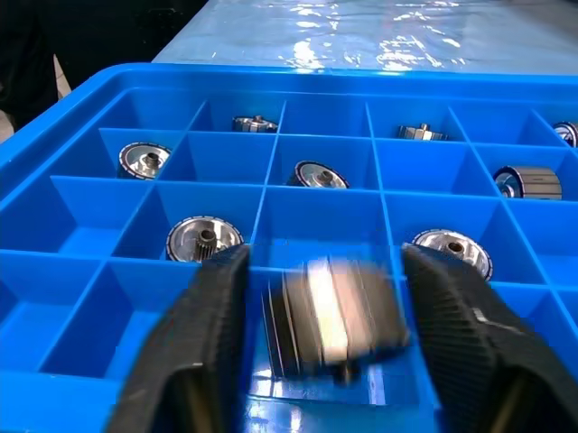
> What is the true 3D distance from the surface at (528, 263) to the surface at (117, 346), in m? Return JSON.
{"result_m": 0.165}
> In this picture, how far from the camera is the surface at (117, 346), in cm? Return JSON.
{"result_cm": 13.9}
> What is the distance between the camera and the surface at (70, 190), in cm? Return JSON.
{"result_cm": 17.5}
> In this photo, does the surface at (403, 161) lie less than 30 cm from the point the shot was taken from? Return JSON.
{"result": true}
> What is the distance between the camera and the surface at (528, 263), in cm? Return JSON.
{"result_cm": 13.6}
